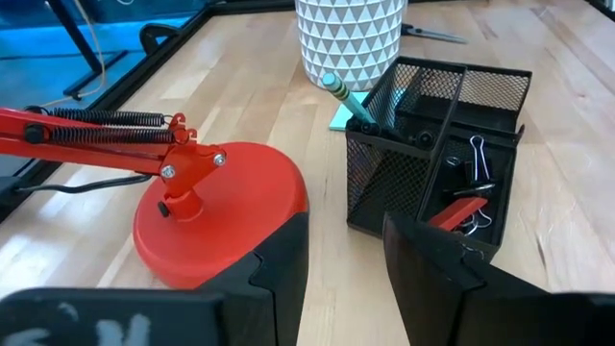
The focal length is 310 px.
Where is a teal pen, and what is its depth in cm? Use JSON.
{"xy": [333, 85], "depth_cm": 14.0}
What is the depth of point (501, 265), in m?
0.217
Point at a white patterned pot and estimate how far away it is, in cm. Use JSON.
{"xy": [349, 28], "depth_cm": 34.2}
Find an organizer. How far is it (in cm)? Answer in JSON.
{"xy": [391, 167], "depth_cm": 18.9}
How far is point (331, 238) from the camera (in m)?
0.248
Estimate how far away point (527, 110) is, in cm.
33.7
